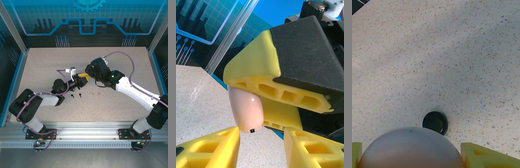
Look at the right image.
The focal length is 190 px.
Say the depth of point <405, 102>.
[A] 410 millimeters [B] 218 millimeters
A
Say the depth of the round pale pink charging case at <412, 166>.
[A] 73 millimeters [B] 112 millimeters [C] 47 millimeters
A
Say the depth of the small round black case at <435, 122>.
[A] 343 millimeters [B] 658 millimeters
A
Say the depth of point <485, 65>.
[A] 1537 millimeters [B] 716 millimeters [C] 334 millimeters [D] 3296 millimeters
C
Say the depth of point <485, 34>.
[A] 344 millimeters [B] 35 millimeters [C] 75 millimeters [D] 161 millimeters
A
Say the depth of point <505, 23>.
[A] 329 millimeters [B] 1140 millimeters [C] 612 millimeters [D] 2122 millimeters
A
